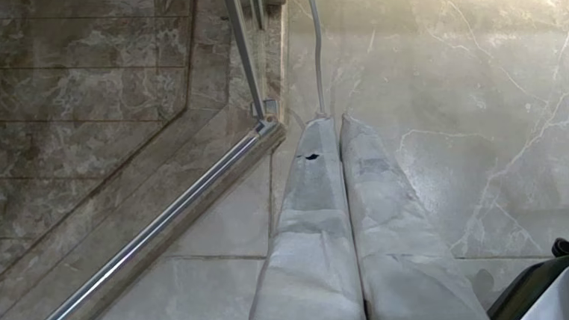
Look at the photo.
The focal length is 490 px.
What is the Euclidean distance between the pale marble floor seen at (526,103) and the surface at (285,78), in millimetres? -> 330 millimetres
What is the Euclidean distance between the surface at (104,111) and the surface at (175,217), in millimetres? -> 176 millimetres
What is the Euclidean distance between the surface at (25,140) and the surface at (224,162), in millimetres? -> 262 millimetres
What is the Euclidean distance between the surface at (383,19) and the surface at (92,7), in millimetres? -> 413 millimetres
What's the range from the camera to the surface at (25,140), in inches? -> 24.4 inches
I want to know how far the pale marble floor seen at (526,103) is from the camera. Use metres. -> 0.644 metres
